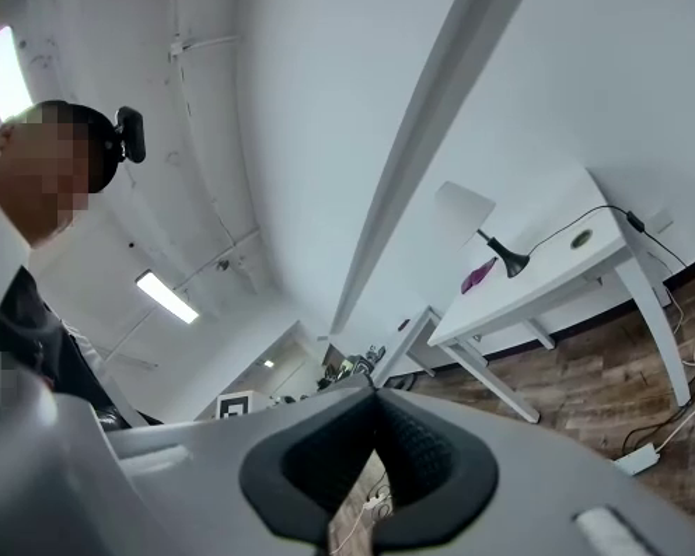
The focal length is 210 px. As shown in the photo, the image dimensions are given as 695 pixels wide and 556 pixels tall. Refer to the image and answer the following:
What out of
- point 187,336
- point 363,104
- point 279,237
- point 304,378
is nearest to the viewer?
point 363,104

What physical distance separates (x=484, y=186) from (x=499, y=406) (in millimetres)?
1295

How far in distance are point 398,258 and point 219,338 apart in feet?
12.189

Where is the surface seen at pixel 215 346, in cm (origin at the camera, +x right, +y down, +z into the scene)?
(-246.9, 123.6, 356.3)

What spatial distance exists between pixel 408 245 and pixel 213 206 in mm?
1962

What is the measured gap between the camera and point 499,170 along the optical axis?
703 millimetres

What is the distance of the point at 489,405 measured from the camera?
1.080 m

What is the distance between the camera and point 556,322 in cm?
83.9

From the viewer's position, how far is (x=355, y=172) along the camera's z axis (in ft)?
3.645

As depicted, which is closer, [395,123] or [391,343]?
[395,123]

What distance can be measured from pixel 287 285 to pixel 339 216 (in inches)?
95.18

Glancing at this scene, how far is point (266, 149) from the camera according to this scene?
5.200 ft

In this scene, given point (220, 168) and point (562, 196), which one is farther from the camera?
point (220, 168)

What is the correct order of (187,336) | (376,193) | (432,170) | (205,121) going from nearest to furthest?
(432,170) → (376,193) → (205,121) → (187,336)

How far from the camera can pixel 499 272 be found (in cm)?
67.5

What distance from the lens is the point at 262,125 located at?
142.3 cm

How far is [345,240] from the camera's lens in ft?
5.187

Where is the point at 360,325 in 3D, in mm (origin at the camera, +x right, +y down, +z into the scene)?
(173, 644, 2816)

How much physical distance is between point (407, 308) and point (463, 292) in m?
0.940

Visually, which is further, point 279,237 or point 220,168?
point 279,237

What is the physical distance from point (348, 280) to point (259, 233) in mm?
1696

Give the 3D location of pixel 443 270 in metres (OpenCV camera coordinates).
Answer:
(0.613, -0.048, 1.270)

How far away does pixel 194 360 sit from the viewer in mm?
3380
